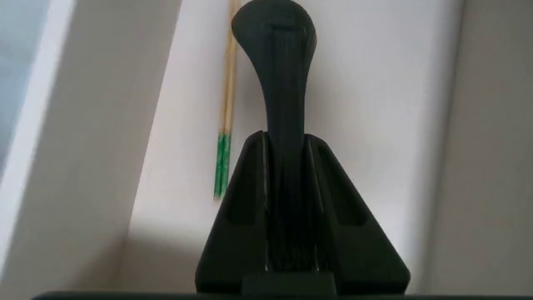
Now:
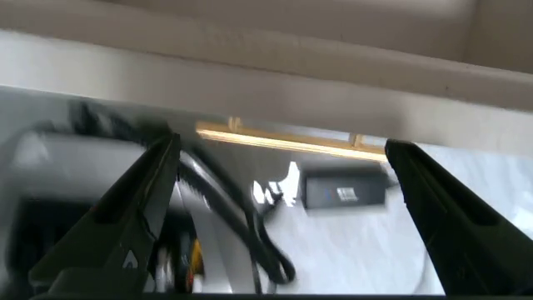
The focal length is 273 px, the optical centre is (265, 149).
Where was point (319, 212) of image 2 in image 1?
out of view
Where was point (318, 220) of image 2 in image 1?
out of view
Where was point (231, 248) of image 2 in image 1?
out of view
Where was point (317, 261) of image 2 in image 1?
out of view
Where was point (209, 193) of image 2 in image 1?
out of view
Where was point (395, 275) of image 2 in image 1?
out of view
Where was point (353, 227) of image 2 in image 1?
out of view
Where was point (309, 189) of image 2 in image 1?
out of view
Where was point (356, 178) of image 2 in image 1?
out of view
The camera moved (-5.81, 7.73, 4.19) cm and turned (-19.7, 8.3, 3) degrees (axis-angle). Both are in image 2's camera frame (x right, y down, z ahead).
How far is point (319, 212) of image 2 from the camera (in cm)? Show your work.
Same point in image 1: out of view, so can't triangulate
Estimated depth ≈ 74.7 cm
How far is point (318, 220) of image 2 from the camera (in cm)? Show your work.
Same point in image 1: out of view, so can't triangulate
Estimated depth ≈ 76.2 cm
